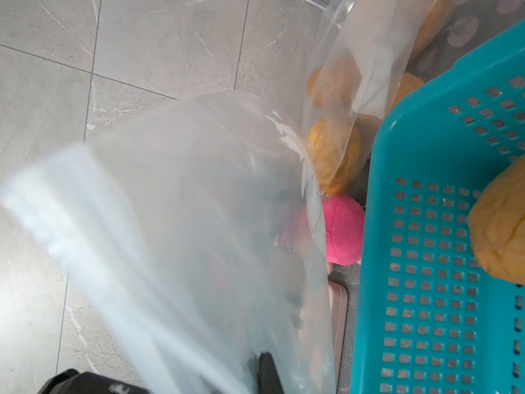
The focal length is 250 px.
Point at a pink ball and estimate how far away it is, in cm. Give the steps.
Pixel: (341, 229)
Endpoints: (342, 195), (348, 265)
Size in pixels = sqrt((348 - 342)**2 + (265 - 195)**2) = 70 px
Real size ~ 8.8 cm
Depth = focal length * real size / size in pixels = 250 * 8.8 / 70 = 31.4 cm
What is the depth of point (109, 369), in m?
0.50
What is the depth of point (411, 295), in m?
0.19
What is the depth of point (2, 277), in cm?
43.5
